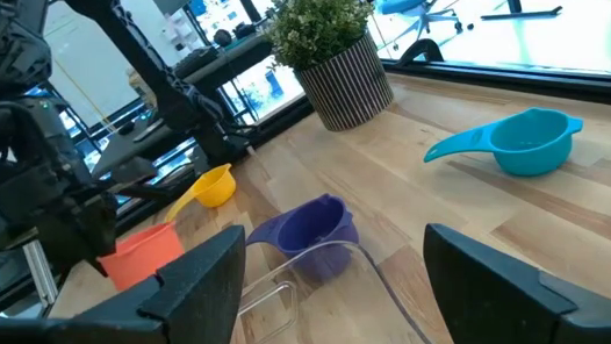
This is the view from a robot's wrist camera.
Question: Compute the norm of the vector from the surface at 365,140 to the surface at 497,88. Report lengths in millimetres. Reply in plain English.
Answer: The direct distance between the surface at 365,140 and the surface at 497,88 works out to 185 millimetres.

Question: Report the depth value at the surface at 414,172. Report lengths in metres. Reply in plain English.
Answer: The distance between the lens and the surface at 414,172 is 0.427 metres.

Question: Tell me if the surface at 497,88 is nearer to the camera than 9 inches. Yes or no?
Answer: No

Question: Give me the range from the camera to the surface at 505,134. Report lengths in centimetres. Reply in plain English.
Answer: The estimated depth of the surface at 505,134 from the camera is 35.4 centimetres.

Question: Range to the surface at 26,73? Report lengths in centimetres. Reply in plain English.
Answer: The estimated depth of the surface at 26,73 from the camera is 39.3 centimetres.

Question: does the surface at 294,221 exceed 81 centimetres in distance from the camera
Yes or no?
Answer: No

